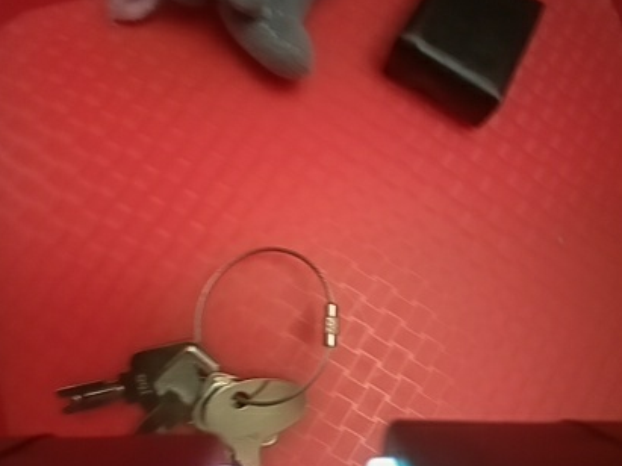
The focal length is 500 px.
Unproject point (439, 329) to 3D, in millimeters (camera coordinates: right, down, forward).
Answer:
(45, 33, 175)

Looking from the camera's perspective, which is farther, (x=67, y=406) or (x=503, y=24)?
(x=503, y=24)

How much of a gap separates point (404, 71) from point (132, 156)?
10.1 centimetres

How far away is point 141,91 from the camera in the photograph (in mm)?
179

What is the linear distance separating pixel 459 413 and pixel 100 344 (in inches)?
4.92

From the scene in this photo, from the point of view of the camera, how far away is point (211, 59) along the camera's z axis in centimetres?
18.6

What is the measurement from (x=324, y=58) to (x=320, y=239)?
69 mm

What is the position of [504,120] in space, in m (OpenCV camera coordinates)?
(0.074, -0.043, 0.198)

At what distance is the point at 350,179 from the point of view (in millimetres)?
183

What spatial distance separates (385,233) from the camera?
0.592 feet

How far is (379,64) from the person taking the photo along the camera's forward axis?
195 millimetres

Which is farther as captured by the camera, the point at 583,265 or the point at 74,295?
the point at 583,265

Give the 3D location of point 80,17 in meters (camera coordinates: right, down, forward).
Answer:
(-0.084, -0.080, 0.182)

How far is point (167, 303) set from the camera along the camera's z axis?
16.4cm

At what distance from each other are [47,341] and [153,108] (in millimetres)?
88

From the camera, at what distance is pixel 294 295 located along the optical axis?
0.171 metres

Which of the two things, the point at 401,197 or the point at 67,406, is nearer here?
the point at 67,406

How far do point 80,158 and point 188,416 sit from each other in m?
0.096

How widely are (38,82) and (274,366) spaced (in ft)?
0.430

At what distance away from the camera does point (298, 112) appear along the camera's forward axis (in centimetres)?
18.6

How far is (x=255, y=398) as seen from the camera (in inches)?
6.04
